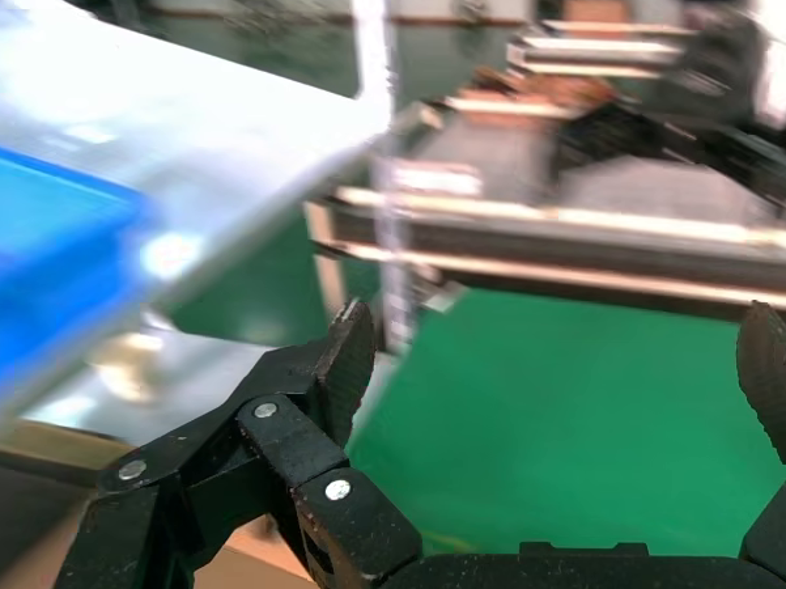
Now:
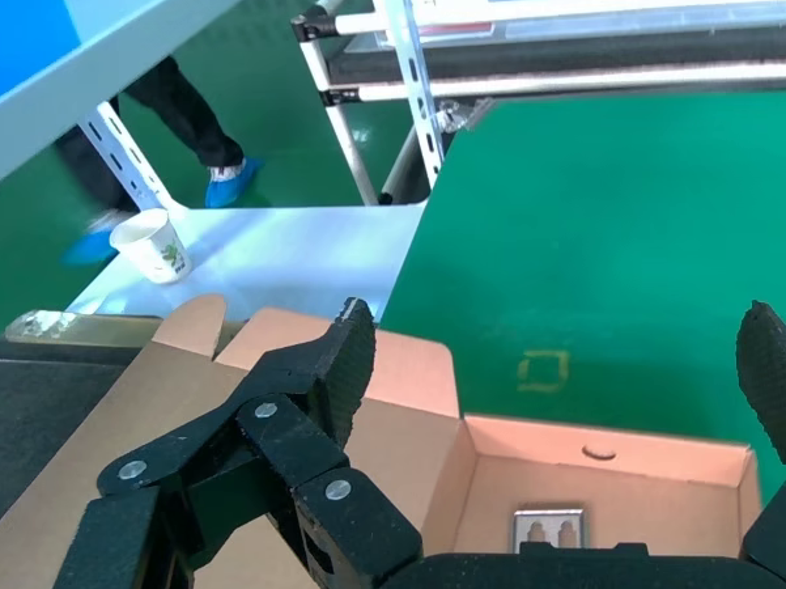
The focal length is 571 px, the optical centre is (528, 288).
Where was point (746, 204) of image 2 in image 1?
[655, 425]
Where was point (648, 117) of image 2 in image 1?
[590, 327]
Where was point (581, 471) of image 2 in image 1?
out of view
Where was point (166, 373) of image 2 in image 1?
hidden
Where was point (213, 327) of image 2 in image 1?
hidden
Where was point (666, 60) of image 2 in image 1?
[619, 270]
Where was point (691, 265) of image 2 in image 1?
[598, 476]
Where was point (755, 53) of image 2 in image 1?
[694, 276]
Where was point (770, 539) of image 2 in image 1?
on the gripper
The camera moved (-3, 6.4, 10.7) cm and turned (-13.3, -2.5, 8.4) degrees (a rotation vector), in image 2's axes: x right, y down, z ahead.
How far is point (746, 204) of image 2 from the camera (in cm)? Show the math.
Same point in image 1: (655, 425)
Lens distortion: small
Without the rotation = (655, 425) rotated by (13.3, 2.5, -8.4) degrees = (687, 270)
Parallax in y = 270 - 204 = 66 px
Pixels from centre = 270 - 288 = -18 px
Depth = (focal length * move down - pixels from centre * move ahead) / parallax = (571 * 6.4 - (-18) * 10.7) / 66 = (3654.4 - (-192.6)) / 66 = 3847 / 66 = 58.3 cm
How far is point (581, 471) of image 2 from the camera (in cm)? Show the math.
Same point in image 1: out of view, so can't triangulate
Depth by eye ~ 39.4 cm
